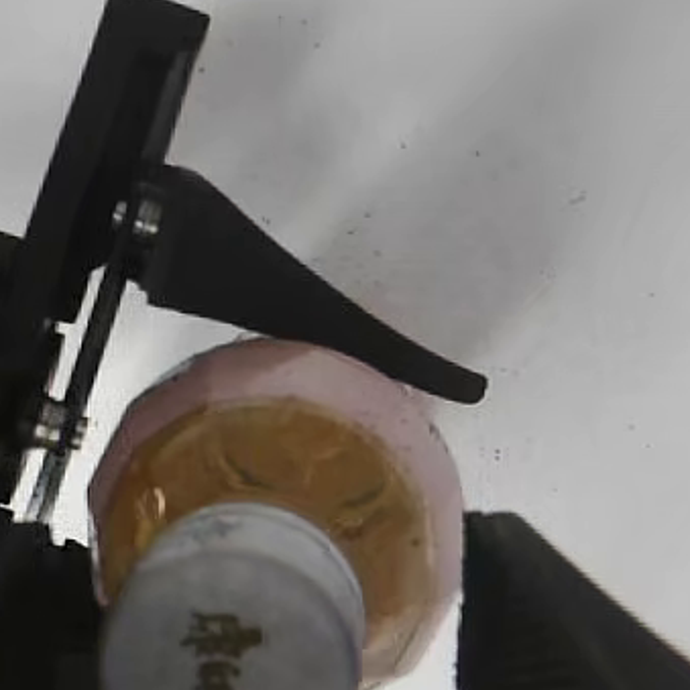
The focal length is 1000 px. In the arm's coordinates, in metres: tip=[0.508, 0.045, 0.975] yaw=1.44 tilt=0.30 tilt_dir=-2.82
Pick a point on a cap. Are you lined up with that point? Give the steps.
Cap: pixel (228, 676)
Where the gripper would land: (259, 593)
Error right in the picture ~ -0.002 m
Error up in the picture ~ -0.005 m
Picture right, in the arm's axes = (cos(yaw), sin(yaw)) = (cos(1.44), sin(1.44)) = (0.130, 0.991)
Picture up, in the arm's axes = (-sin(yaw), cos(yaw)) = (-0.991, 0.130)
Move = error right * picture right + error up * picture up = -0.002 * (0.130, 0.991) + (-0.005) * (-0.991, 0.130) = (0.005, -0.003) m
Goal = tip + move = (0.508, 0.045) + (0.005, -0.003) = (0.513, 0.042) m
Length of the move = sqrt(0.005**2 + (-0.003)**2) = 0.006 m
Lined up (within 0.02 m)? 0.006 < 0.02, so yes
